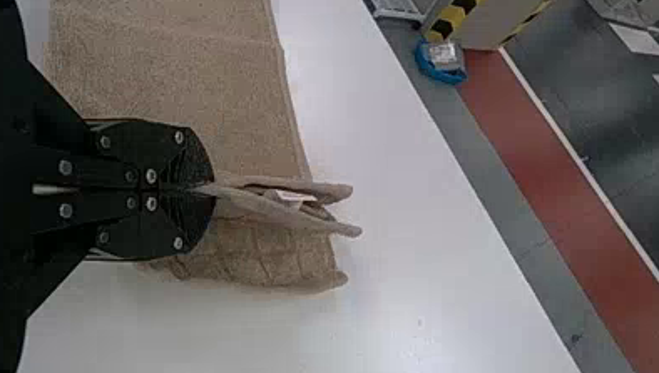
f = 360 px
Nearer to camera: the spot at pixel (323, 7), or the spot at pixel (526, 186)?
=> spot at pixel (323, 7)
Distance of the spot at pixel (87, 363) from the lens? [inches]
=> 7.7
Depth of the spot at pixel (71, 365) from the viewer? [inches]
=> 7.6
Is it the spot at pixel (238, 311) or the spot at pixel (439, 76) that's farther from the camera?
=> spot at pixel (439, 76)
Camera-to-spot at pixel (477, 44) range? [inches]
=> 97.4
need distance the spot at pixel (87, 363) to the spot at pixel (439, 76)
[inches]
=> 84.3
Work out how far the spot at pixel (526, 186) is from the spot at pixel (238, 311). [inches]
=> 83.7
